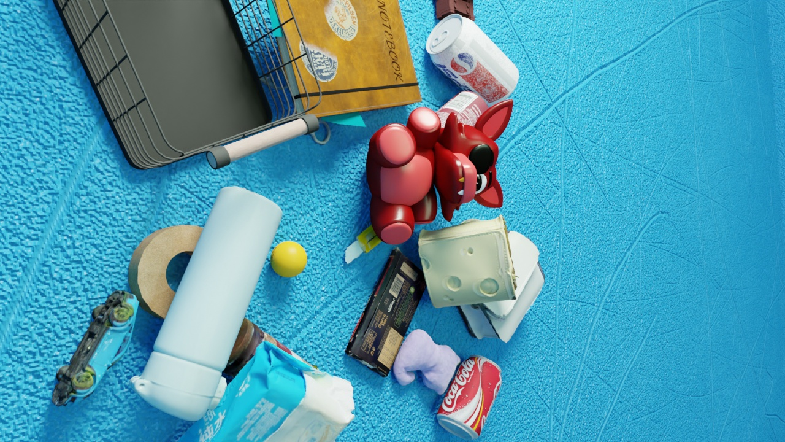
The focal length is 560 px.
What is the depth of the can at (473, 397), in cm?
79.4
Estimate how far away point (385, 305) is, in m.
0.72
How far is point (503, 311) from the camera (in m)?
0.80
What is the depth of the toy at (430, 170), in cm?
70.4
